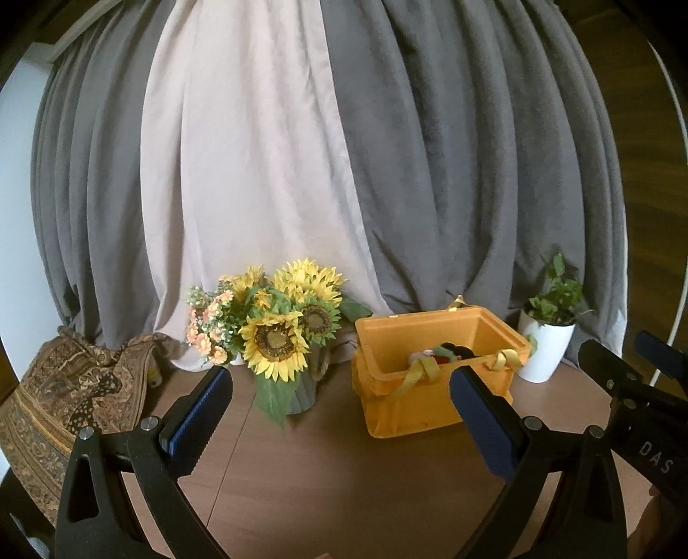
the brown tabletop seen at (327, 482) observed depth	31.9 cm
